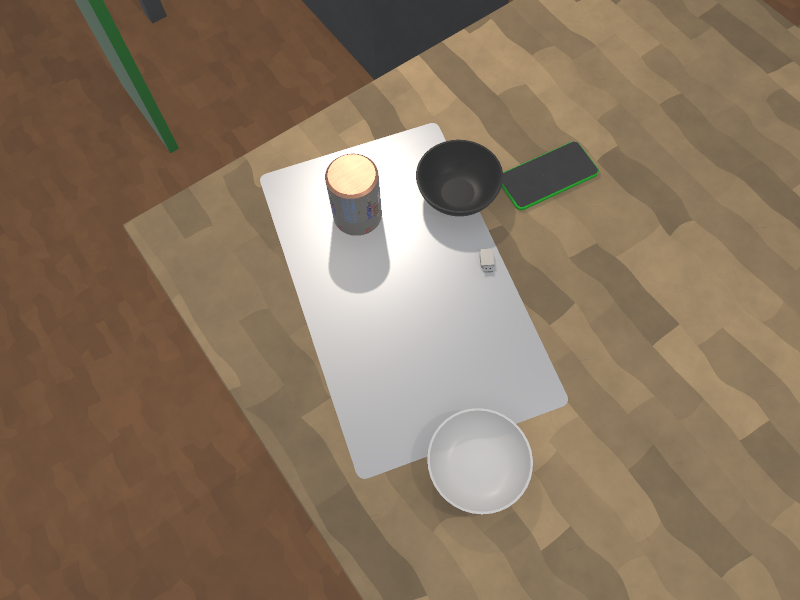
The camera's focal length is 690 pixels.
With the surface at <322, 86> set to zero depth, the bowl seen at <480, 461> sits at -140.3 centimeters.
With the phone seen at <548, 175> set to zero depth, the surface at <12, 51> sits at 132.4 centimeters.
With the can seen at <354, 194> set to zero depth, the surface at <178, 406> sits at 92.1 centimeters.
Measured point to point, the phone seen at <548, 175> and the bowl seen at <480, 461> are 45.2 centimeters apart.
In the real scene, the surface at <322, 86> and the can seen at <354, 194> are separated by 148.3 centimeters, point to point.
